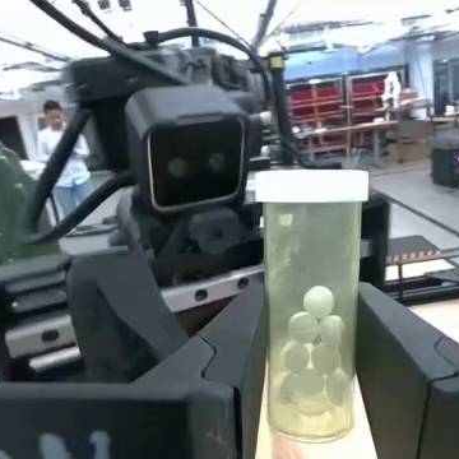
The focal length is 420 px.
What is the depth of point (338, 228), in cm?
9.8
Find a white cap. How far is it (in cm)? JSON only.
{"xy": [301, 185], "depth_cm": 9.7}
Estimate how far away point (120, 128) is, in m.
0.218
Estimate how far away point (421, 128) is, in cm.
525.1
